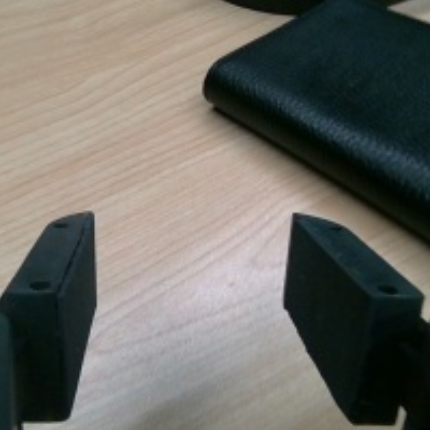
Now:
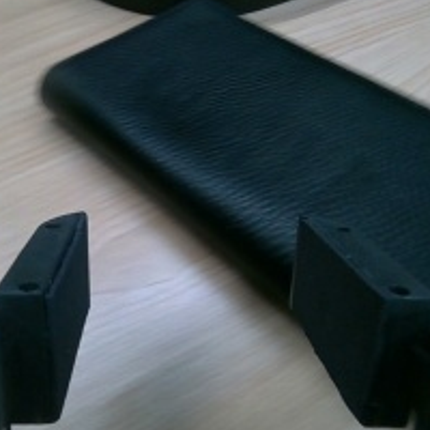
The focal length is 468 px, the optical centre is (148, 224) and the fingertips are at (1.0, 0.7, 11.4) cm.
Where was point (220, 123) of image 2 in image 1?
[396, 104]
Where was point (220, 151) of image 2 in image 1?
[401, 130]
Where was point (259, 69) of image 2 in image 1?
[421, 55]
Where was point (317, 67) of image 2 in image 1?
out of view
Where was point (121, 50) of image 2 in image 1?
[280, 44]
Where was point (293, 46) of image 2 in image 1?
out of view
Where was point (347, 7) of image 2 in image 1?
out of view
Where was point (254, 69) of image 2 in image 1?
[416, 55]
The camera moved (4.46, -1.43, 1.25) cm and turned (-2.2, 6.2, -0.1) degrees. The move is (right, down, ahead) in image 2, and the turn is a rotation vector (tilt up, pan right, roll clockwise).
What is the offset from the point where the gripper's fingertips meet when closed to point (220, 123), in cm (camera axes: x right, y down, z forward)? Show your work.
Match in image 1: (396, 104)
Lens distortion: small
Corrected for the turn = (396, 104) rotated by (2.2, -6.2, 0.1) degrees = (337, 91)
Shift in x = 337 - 220 = 117 px
Pixels from centre = 337 - 148 = 189 px
Depth = (focal length * move right - pixels from centre * move ahead) / shift = (468 * 4.46 - 189 * 1.25) / 117 = (2087.28 - 236.25) / 117 = 1851.03 / 117 = 15.8 cm
Right of the camera = (x - centre x) * depth / focal length = (220 - 148) * 15.8 / 468 = 2.4 cm
Down from the camera = (y - centre y) * depth / focal length = (123 - 224) * 15.8 / 468 = -3.4 cm
Offset = (right, down, depth) - fingertips = (2.4, -3.4, 15.8) - (1.0, 0.7, 11.4) = (1.4, -4.1, 4.4) cm
Between the fingers? no
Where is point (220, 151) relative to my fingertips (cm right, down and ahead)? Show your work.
Match in image 1: (401, 130)
Lens distortion: small
Corrected for the turn = (401, 130) rotated by (2.2, -6.2, 0.1) degrees = (341, 117)
Shift in x = 341 - 220 = 121 px
Pixels from centre = 341 - 148 = 193 px
Depth = (focal length * move right - pixels from centre * move ahead) / shift = (468 * 4.46 - 193 * 1.25) / 121 = (2087.28 - 241.25) / 121 = 1846.03 / 121 = 15.3 cm
Right of the camera = (x - centre x) * depth / focal length = (220 - 148) * 15.3 / 468 = 2.4 cm
Down from the camera = (y - centre y) * depth / focal length = (151 - 224) * 15.3 / 468 = -2.4 cm
Offset = (right, down, depth) - fingertips = (2.4, -2.4, 15.3) - (1.0, 0.7, 11.4) = (1.4, -3.1, 3.9) cm
Between the fingers? no
